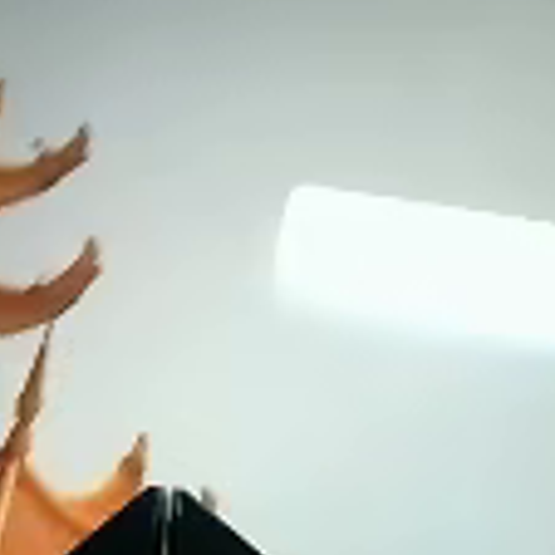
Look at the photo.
(1) In this picture, how far from the camera is the point at [449, 331]? In centimeters, please. Tell me briefly.
Solution: Around 47.0 cm.
(2) Let me know the depth of the point at [56, 61]. In centimeters, please. Tell me briefly.
Solution: Estimated at 52.5 cm.
(3) Along the viewing direction, how far away is the point at [439, 405]? In centimeters, please. Tell me briefly.
Solution: I'd say 45.9 cm.
(4) Could you work out the distance between the point at [439, 405] and the point at [527, 144]? In centimeters, please. Tell me briefly.
Solution: I get 12.0 cm.
(5) Report the depth value at the point at [370, 95]. In centimeters, please. Tell me briefly.
Solution: The camera is 50.9 cm from the point at [370, 95].
(6) What's the length of the vector from the point at [56, 61] to the point at [277, 85]? In centimeters, please. Tell me briefly.
Solution: Around 10.3 cm, point to point.
(7) Can you tell how far the point at [277, 85] is from the camera? In centimeters, please. Tell me briefly.
Solution: I'd say 51.4 cm.
